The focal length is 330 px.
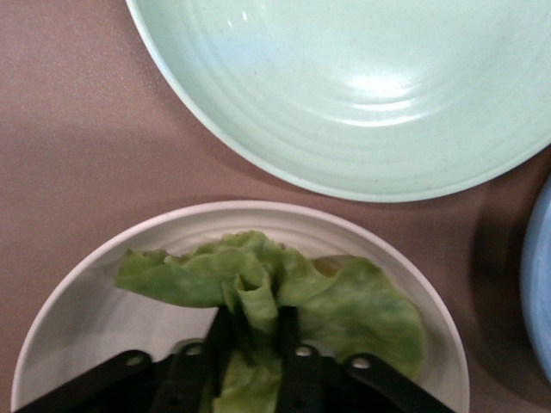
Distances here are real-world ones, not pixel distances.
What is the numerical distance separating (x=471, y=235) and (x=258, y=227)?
10.5cm

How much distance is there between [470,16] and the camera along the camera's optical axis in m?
0.14

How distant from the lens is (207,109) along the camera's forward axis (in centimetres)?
12.1

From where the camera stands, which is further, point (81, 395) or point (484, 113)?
point (484, 113)

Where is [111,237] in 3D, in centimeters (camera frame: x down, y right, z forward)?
(1.3, -7.7, 15.4)

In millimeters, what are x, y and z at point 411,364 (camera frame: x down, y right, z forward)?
(64, 55, 138)

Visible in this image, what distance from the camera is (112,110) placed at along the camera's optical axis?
0.474ft

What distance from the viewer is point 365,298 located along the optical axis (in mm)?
134

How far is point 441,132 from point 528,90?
1.47 inches

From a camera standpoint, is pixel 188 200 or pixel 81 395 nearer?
pixel 81 395

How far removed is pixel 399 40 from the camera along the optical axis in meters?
0.14

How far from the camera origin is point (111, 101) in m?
0.14

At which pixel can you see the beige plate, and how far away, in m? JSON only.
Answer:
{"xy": [78, 318], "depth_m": 0.141}

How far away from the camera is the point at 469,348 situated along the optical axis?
0.17 metres

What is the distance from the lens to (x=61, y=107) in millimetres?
143

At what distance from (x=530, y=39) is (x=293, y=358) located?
0.517ft

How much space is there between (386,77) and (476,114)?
0.134 ft

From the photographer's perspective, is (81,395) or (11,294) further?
(11,294)
